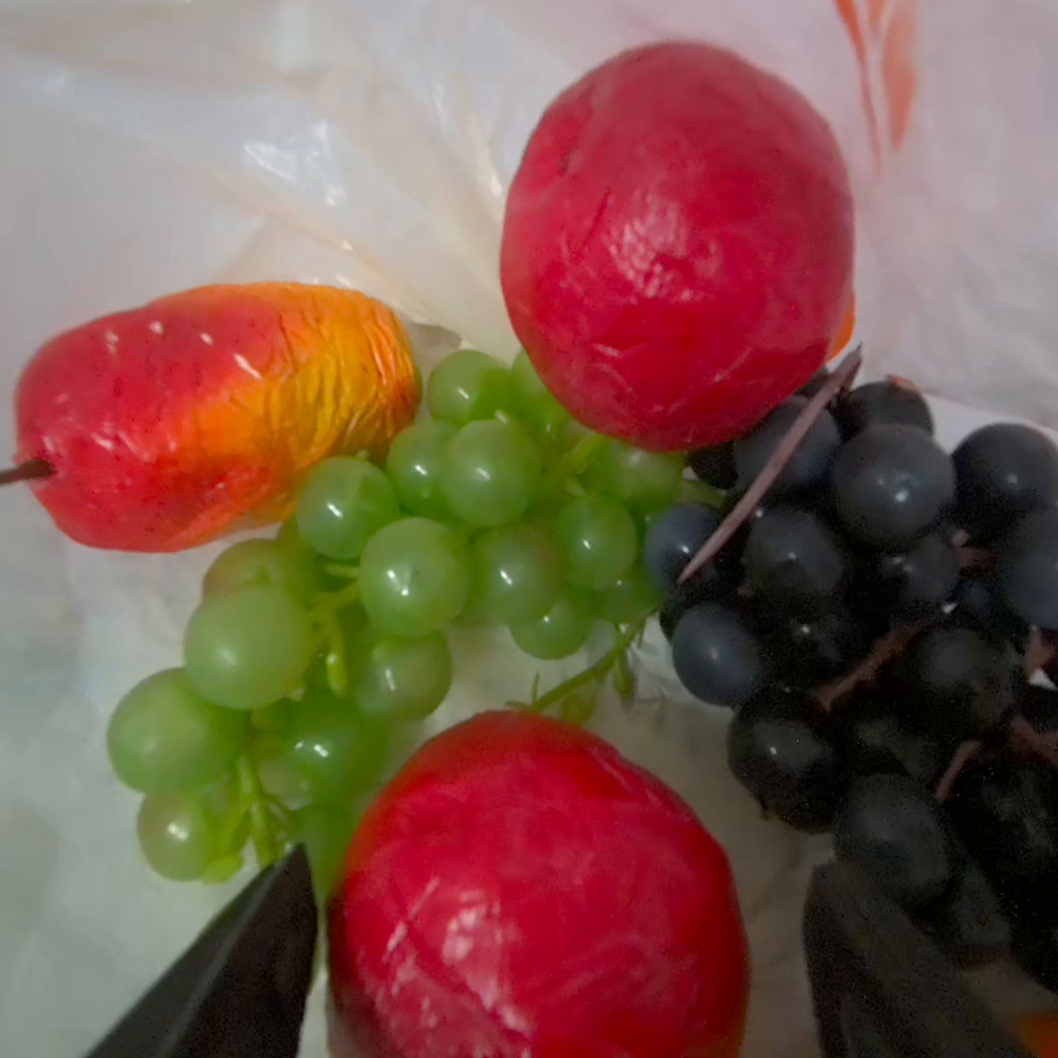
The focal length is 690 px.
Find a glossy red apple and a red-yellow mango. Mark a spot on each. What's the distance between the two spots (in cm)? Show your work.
Glossy red apple: at (534, 967), depth: about 7.2 cm
Red-yellow mango: at (214, 412), depth: about 11.7 cm
Difference across the image: about 8.2 cm
Depth difference = 11.7 - 7.2 = 4.5 cm
Total distance = sqrt(difference across the image^2 + depth difference^2) = sqrt(8.2^2 + 4.5^2) = 9.4 cm
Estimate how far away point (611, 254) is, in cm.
9.8
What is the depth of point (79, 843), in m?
0.126
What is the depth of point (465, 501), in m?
0.121
